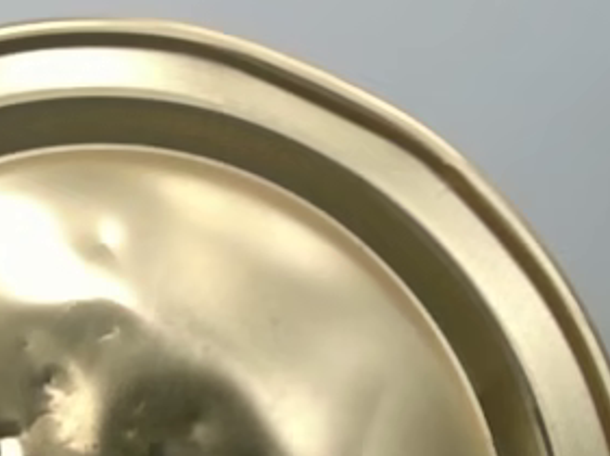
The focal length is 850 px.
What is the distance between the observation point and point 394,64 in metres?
0.308

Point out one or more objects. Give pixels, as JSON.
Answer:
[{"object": "lid", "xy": [328, 322]}]

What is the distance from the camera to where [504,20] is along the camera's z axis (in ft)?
1.038

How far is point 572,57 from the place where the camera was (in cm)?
31.4

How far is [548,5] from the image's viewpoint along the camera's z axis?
319 millimetres

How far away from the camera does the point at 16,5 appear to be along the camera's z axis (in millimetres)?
303

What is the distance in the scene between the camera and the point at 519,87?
0.310 meters

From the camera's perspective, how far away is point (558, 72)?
0.312 m

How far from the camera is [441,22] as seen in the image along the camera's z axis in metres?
0.314
